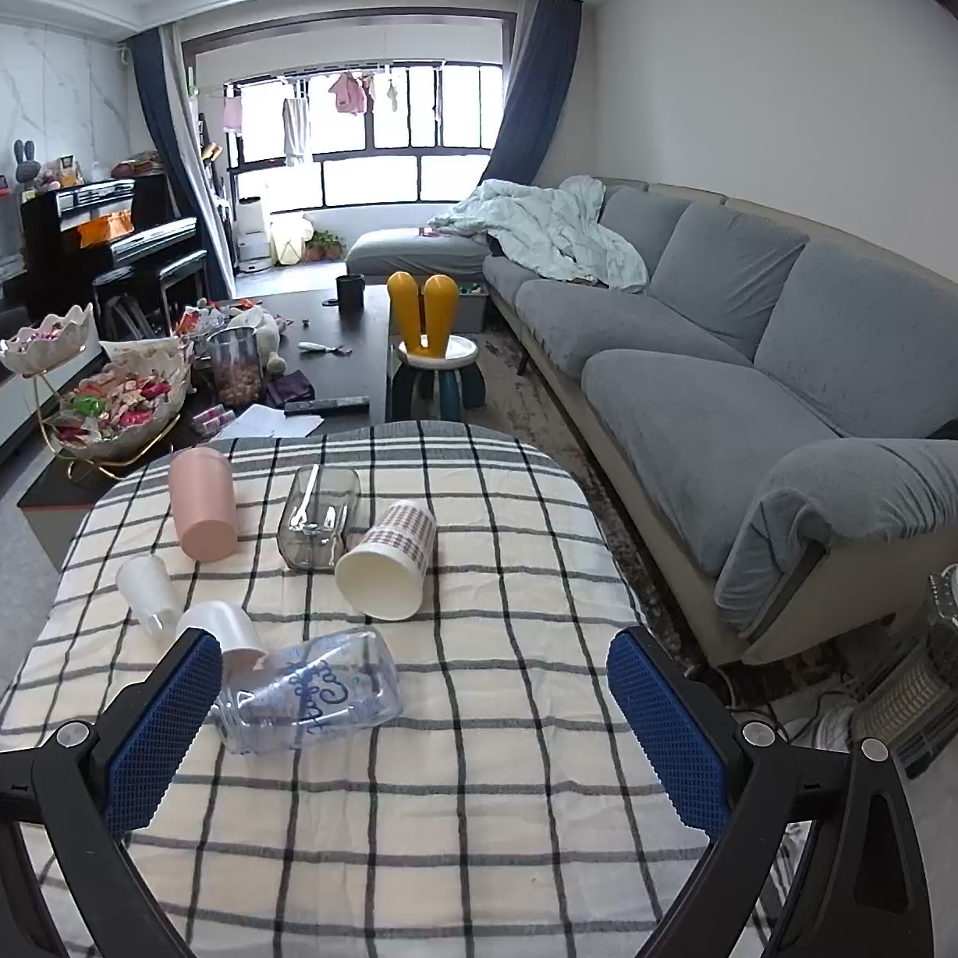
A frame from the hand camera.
shallower of the pink cup seen at 205,507 and the small frosted cup seen at 148,594: the small frosted cup
shallower of the checked paper cup seen at 388,558 and the grey sofa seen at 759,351: the checked paper cup
shallower of the checked tablecloth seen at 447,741 and the dark coffee table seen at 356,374: the checked tablecloth
the checked paper cup seen at 388,558 long side: 4.1in
width across the checked paper cup seen at 388,558: 2.4in
